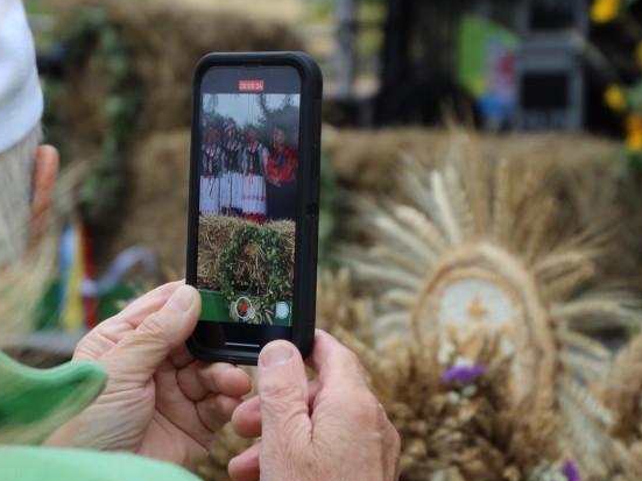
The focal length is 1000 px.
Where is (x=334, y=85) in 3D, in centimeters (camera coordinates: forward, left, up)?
(899, -13, 140)

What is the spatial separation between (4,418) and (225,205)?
0.36 m

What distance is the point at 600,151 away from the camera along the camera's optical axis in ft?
12.3

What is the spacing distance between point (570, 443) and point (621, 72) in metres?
5.13

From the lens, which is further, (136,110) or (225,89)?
(136,110)

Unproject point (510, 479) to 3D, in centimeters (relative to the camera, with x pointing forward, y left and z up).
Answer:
(113, -21, -26)

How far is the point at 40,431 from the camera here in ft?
2.13

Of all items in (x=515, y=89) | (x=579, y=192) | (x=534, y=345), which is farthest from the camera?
(x=515, y=89)

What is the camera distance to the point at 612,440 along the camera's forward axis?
126 cm

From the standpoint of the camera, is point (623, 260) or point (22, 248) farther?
point (623, 260)

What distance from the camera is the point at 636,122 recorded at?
3697mm

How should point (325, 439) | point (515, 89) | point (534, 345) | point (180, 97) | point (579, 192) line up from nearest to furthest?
point (325, 439), point (534, 345), point (579, 192), point (180, 97), point (515, 89)

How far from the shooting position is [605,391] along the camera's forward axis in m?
1.33

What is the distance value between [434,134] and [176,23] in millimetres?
1802

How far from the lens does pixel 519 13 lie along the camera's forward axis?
300 inches

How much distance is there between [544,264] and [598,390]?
0.19 metres

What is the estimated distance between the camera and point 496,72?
8.05 m

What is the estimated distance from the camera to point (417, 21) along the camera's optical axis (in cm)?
760

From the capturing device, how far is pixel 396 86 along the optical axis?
7.29 metres

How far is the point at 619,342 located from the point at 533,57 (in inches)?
190

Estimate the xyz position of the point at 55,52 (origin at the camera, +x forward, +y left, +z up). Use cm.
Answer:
(504, 136, 96)

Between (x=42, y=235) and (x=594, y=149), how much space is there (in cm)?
313

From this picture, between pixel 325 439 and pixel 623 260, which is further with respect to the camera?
pixel 623 260
